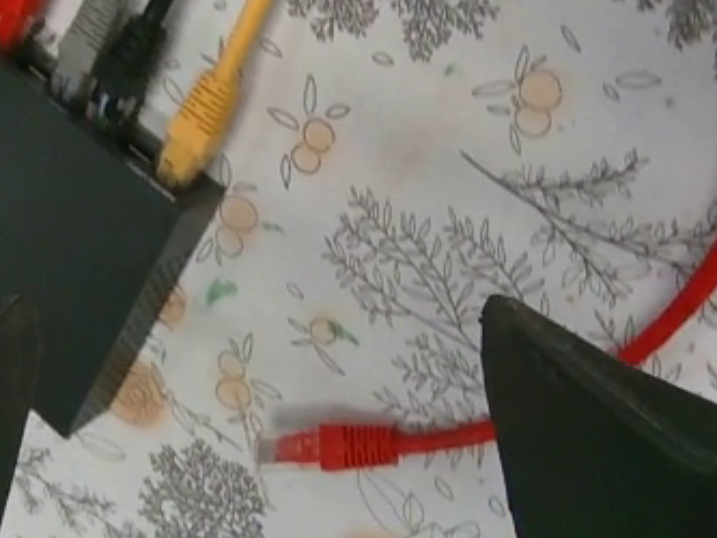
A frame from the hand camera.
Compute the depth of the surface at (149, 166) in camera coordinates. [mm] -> Approx. 237 mm.
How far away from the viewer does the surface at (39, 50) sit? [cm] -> Approx. 25.9 cm.
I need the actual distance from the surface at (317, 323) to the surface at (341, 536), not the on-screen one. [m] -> Approx. 0.072 m.
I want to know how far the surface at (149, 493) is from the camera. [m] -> Approx. 0.302 m.
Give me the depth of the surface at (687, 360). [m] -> Approx. 0.216 m.
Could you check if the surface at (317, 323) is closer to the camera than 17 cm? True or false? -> False.
